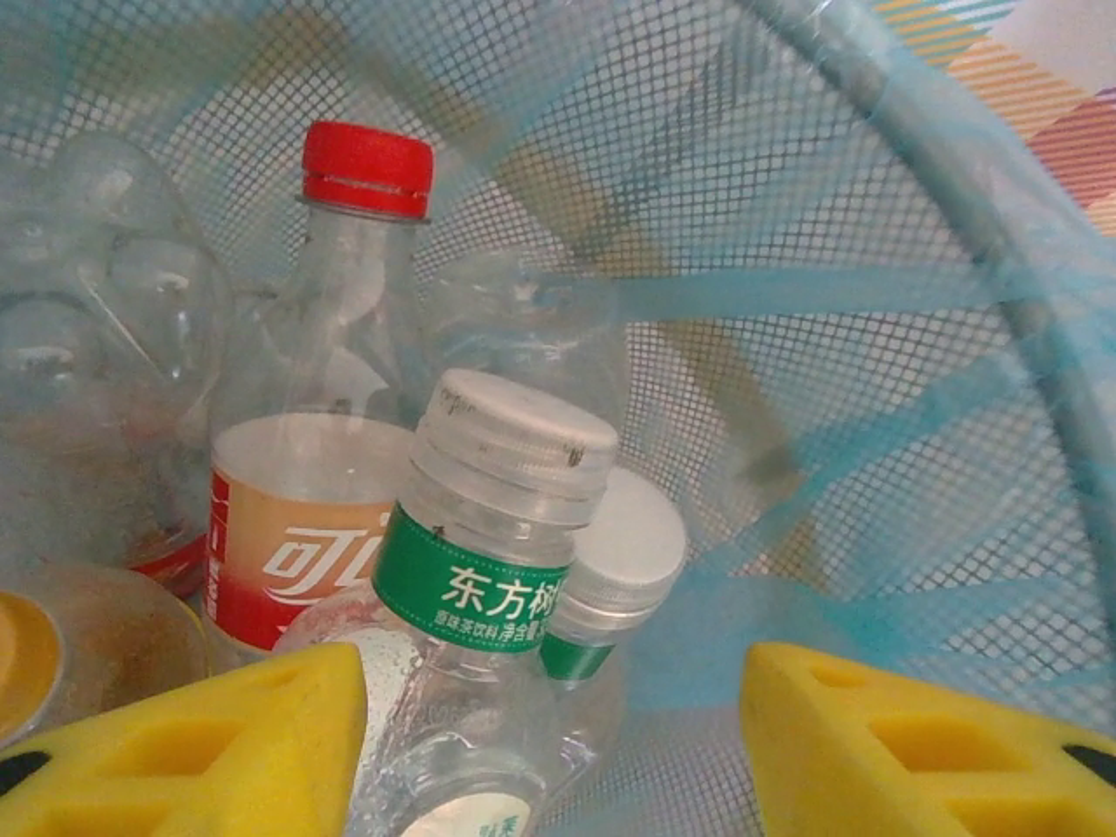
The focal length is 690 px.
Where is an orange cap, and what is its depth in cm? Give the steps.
Position in the image: (28, 637)
Endpoints: (30, 600), (30, 719)
Apparent span = 719 - 600 = 119 px
Actual span ≈ 2.2 cm
Distance from the camera = focal length * actual span / apparent span = 690 * 2.2 / 119 = 12.8 cm
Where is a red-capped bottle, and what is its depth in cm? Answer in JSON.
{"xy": [311, 419], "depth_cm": 16.4}
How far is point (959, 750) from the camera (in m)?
0.069
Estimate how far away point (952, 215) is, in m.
0.141
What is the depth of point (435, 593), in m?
0.132
